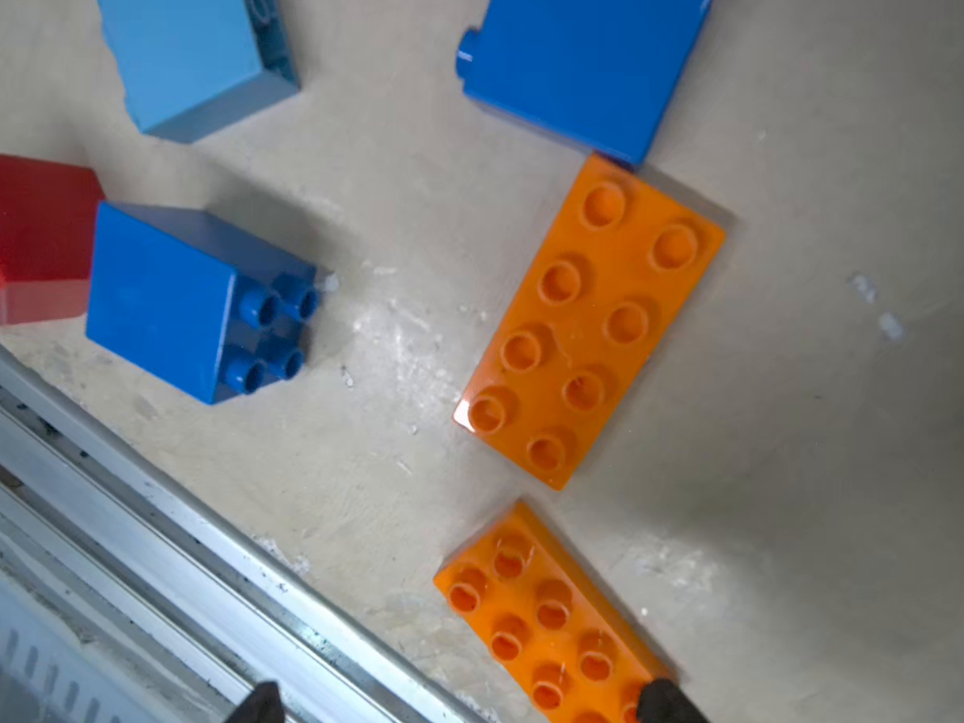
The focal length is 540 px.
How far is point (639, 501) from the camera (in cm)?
13.3
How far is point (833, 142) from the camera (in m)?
0.106
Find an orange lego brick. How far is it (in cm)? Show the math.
Position in the image: (516, 584)
Opposite edges: (511, 675), (604, 597)
Span in the image = √((604 - 511)² + (675 - 597)²) = 121 px
True span ≈ 3.3 cm
Depth = focal length · true span / span in the image = 540 · 3.3 / 121 = 14.7 cm
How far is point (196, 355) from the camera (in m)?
0.123
